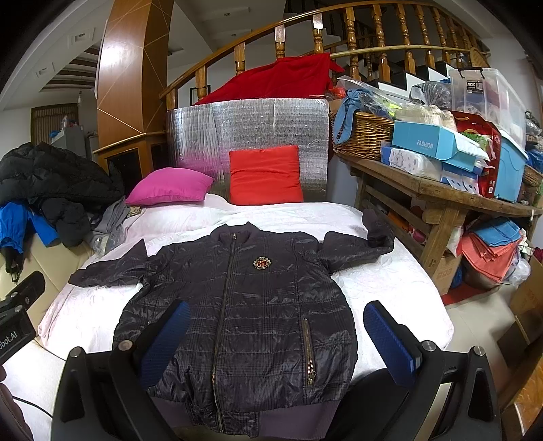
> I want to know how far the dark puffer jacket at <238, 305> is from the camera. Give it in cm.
41.9 cm
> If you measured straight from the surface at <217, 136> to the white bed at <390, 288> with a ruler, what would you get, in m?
1.177 m
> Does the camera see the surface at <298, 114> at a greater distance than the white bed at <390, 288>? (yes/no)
Yes
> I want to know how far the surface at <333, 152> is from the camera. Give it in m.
1.204 m
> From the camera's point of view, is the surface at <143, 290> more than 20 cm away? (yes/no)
Yes
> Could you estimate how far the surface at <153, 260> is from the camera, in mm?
533 mm
